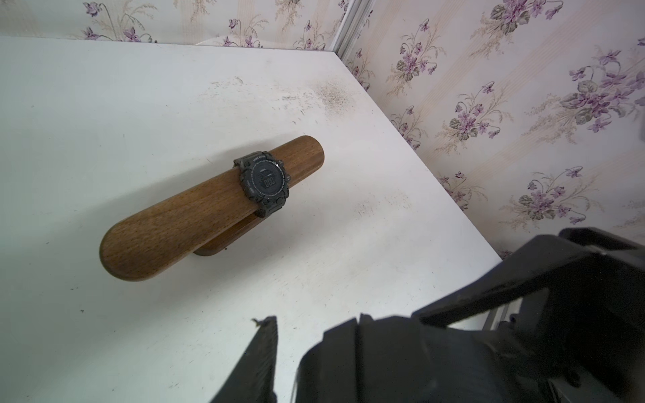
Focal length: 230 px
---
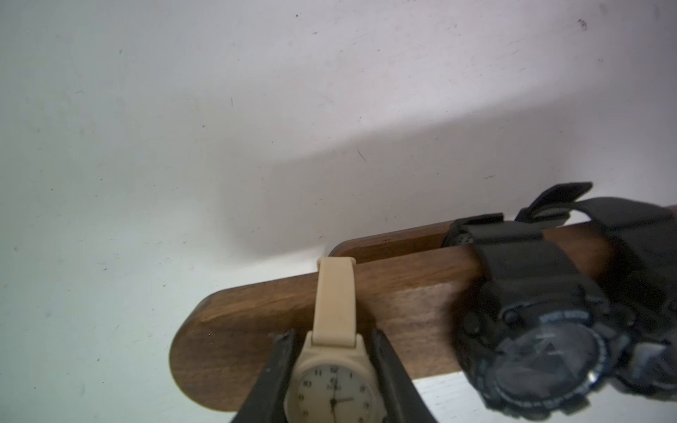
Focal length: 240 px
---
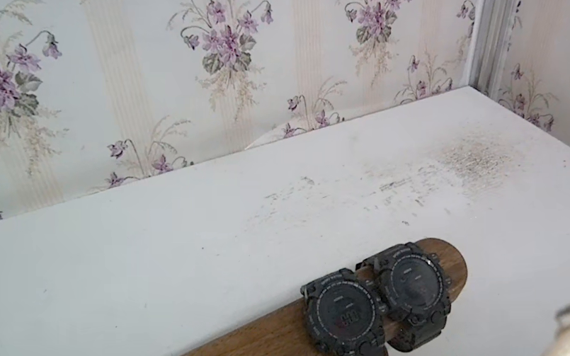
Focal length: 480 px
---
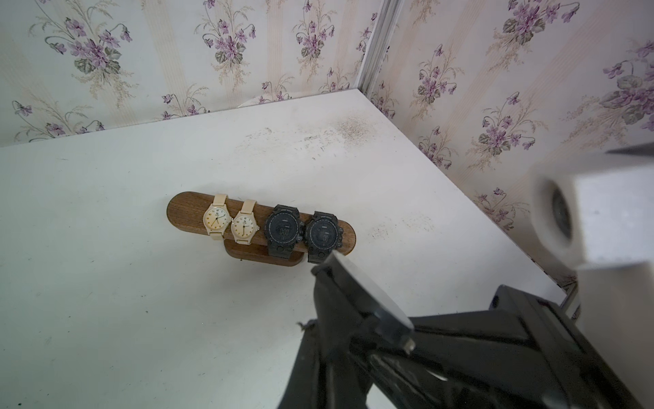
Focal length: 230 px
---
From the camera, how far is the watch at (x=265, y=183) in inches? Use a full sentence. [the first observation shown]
The distance between the lens and the watch at (x=265, y=183) is 9.6 inches.
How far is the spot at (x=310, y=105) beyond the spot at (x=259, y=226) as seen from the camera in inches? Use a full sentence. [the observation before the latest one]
From the camera, the spot at (x=310, y=105) is more distant than the spot at (x=259, y=226) by 7.2 inches.
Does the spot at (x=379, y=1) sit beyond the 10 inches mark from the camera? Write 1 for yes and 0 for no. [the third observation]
1
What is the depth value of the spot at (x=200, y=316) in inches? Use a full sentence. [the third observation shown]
Measured from the camera, the spot at (x=200, y=316) is 16.8 inches away.
